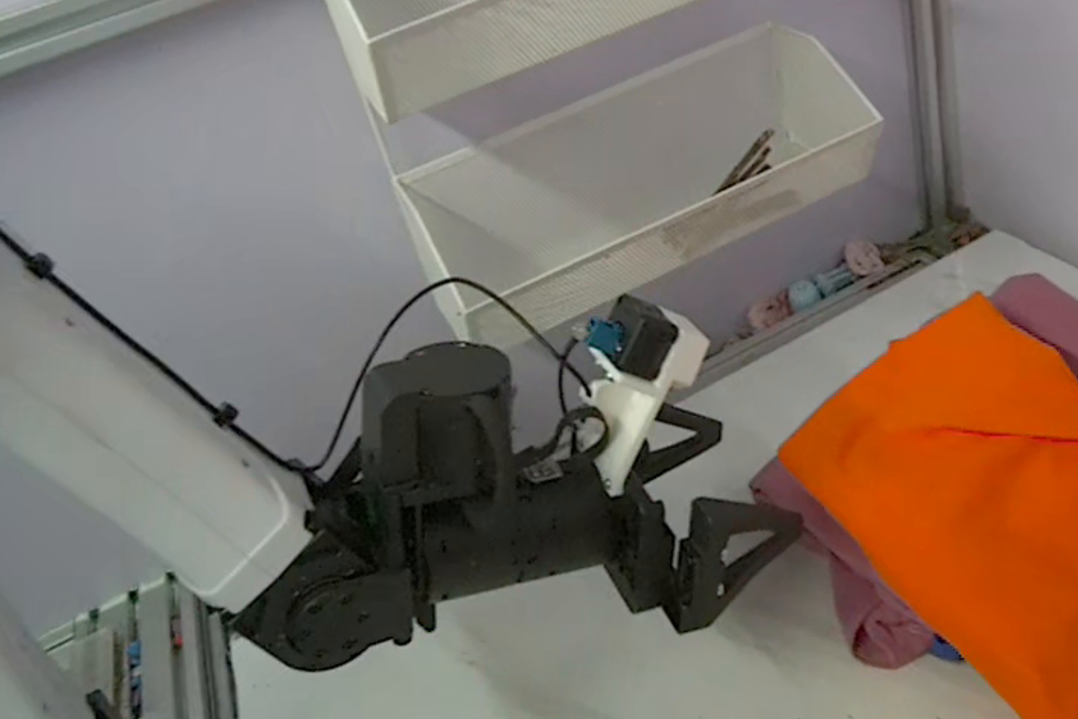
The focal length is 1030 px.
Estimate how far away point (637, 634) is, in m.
0.649
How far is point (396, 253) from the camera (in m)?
0.770
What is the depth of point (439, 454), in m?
0.493
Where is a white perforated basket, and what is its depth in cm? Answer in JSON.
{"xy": [570, 209], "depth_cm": 78.4}
